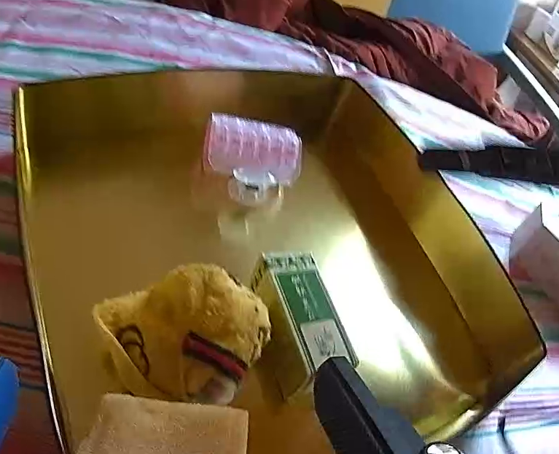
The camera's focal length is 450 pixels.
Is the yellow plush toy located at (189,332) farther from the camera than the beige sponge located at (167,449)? yes
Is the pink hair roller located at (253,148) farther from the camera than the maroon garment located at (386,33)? no
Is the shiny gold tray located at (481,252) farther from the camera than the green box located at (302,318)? yes
